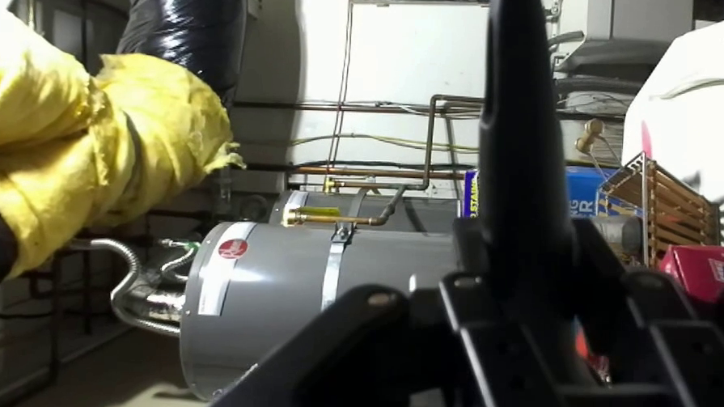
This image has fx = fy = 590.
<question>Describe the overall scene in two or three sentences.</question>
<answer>This looks like a cluttered utility area with a big grey cylindrical tank, shown lying on its side, and pipes running along a pale wall. Yellow wrapped material fills the upper left, and assorted items, including a slatted wooden object, are crowded on the right. Dark gripper parts block much of the view in the front.</answer>
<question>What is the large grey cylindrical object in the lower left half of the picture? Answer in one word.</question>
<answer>Tank</answer>
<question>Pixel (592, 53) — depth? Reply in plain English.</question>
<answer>The camera is 6.4ft from pixel (592, 53).</answer>
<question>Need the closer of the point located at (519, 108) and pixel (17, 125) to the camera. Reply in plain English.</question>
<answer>The point located at (519, 108) is closer.</answer>
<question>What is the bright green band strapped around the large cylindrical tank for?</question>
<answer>The band around the tank is silvery, not bright green, and it appears to hold the tank in place.</answer>
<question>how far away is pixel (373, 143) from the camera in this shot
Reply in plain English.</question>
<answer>The depth is 7.9ft.</answer>
